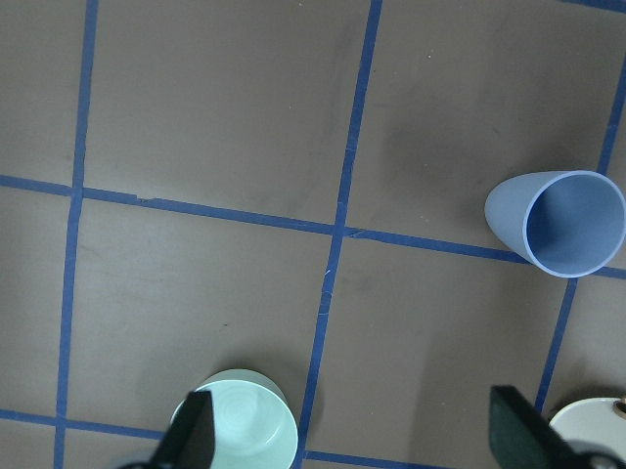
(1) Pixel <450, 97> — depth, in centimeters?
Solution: I'd estimate 41cm.
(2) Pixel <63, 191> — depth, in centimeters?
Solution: I'd estimate 42cm.
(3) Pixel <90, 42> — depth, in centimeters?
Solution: I'd estimate 39cm.
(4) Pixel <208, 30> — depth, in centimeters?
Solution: I'd estimate 39cm.
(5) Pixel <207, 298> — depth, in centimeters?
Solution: I'd estimate 44cm.
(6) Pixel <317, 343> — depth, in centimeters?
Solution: I'd estimate 45cm.
